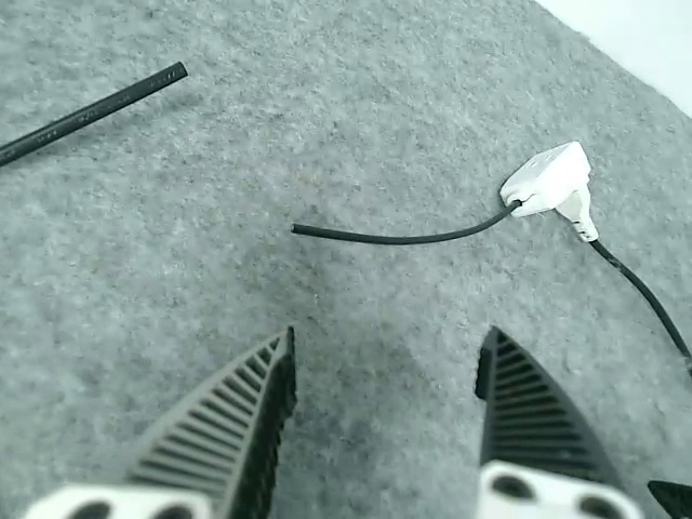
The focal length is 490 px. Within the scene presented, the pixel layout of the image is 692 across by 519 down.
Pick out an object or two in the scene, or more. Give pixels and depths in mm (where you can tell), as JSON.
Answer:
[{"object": "joined socket", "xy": [546, 174], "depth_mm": 252}, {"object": "short cord", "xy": [400, 240]}]

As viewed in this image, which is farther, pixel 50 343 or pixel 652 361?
pixel 652 361

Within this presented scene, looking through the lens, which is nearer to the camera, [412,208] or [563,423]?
[563,423]

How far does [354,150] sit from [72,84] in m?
0.119

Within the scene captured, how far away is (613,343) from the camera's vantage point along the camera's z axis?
27.4 centimetres

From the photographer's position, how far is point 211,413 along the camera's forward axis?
0.296 feet

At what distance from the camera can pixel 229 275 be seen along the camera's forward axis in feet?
0.602

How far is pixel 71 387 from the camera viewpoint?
14.9 centimetres

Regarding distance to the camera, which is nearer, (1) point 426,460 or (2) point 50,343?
(2) point 50,343

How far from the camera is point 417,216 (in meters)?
0.239

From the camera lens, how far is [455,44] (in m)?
0.304

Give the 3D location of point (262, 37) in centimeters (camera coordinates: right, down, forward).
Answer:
(-3.9, -10.6, 23.2)

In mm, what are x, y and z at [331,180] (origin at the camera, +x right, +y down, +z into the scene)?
(-5, -37, 222)

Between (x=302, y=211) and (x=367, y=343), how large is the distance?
6.2 centimetres

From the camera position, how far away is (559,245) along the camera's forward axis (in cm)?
28.2

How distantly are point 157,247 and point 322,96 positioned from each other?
113 mm

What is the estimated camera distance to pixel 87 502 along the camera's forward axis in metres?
0.071

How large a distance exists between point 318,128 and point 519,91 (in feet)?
0.535
